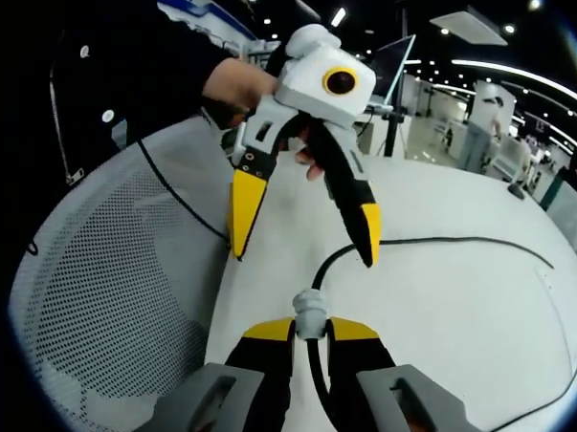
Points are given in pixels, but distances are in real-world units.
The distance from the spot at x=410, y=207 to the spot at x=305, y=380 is 33.2 centimetres.
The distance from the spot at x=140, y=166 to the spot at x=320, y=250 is 23.6 centimetres.
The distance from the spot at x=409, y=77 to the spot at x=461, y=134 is 280.7 centimetres.
